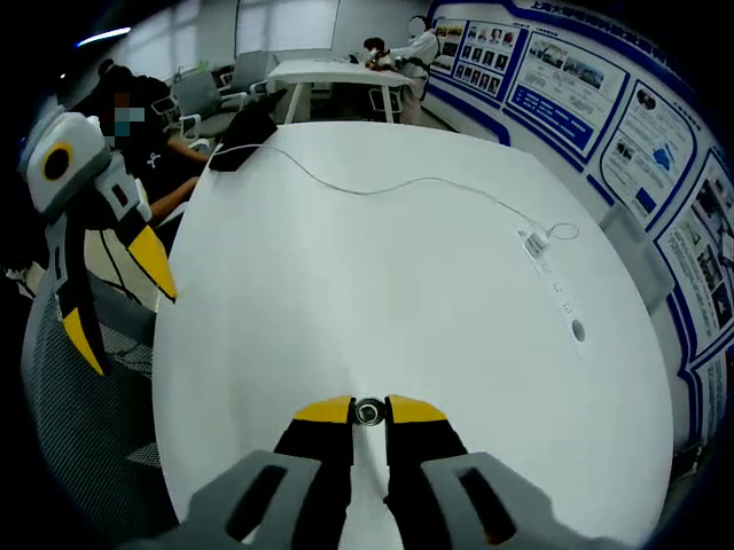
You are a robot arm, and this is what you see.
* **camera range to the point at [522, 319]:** 284 mm
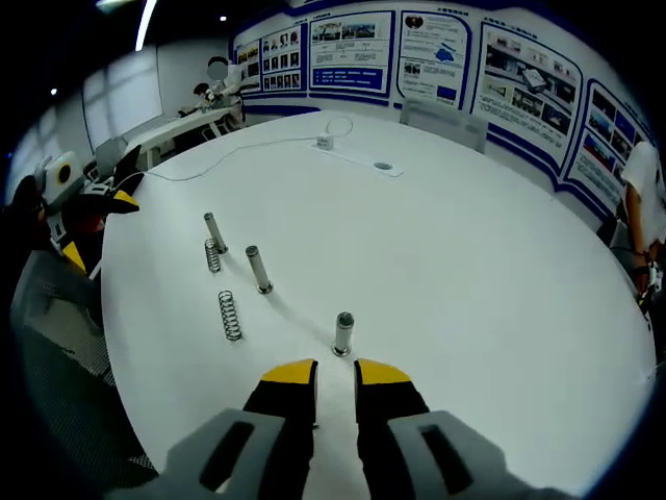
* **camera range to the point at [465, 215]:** 339 mm
